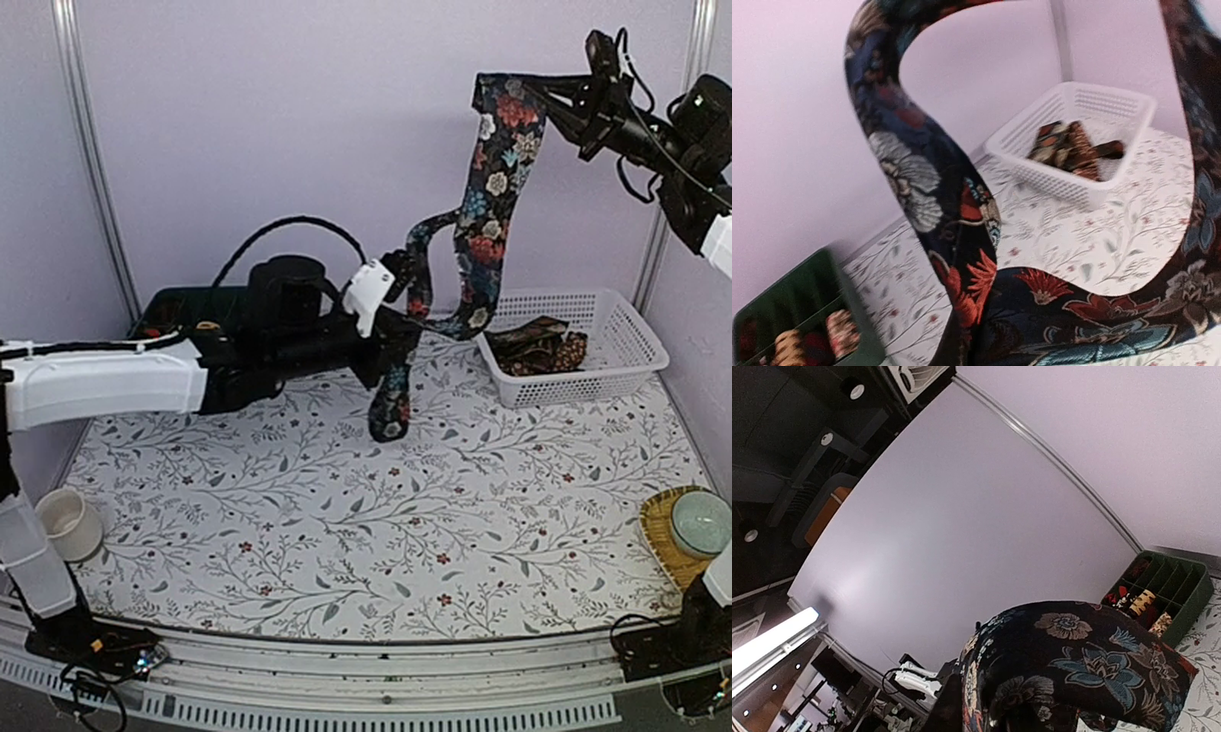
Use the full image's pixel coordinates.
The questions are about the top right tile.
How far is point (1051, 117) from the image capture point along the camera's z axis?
0.615m

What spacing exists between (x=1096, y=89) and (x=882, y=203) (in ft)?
1.888

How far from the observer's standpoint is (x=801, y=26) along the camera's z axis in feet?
1.011

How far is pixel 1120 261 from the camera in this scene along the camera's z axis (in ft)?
1.144

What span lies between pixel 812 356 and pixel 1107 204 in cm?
54.3

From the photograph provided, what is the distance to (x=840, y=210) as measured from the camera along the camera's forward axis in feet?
1.566

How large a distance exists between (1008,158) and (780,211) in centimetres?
43.8

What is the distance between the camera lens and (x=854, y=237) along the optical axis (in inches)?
20.50

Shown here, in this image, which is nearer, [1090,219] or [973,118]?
[1090,219]

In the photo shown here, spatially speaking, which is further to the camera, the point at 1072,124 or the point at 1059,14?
the point at 1059,14

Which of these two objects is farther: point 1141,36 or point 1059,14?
point 1059,14

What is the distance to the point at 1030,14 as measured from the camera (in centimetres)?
58.4

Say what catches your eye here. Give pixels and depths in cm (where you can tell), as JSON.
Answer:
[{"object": "green compartment tray", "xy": [800, 306], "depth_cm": 36.7}, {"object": "tie", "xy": [923, 175]}, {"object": "white basket", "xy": [1115, 99], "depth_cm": 54.9}]

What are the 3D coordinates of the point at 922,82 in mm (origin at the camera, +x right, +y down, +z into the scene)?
(-103, -193, 491)

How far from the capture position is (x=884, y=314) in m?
0.385

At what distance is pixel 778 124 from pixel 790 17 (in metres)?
0.181

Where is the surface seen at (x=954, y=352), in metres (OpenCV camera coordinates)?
(-0.005, 0.047, 0.060)

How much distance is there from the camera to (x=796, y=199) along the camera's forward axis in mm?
410
